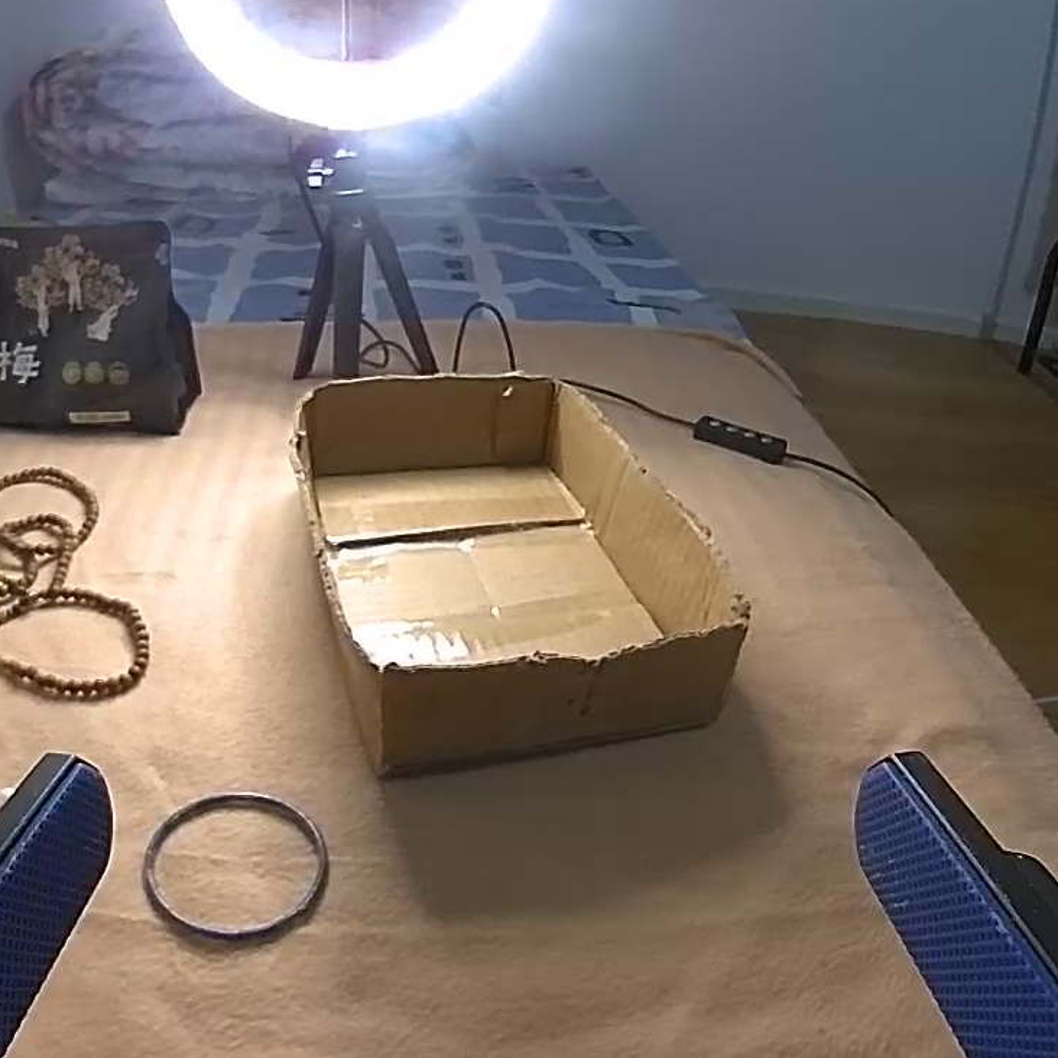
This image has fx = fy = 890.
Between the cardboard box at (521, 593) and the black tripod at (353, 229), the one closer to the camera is the cardboard box.
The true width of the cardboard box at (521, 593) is 19.4 centimetres.
